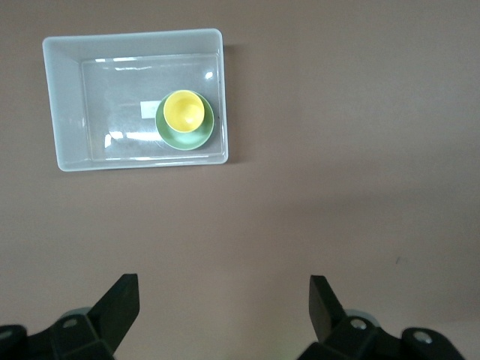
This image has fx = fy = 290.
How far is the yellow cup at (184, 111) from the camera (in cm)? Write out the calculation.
Actual span ~ 8.0 cm
Endpoints: (184, 90), (184, 132)
Apparent span = 132 - 90 = 42 px
Distance from the camera = focal length * actual span / apparent span = 290 * 8.0 / 42 = 55.2 cm
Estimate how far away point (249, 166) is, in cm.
64.4
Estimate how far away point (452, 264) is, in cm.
67.9
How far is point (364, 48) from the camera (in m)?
0.615
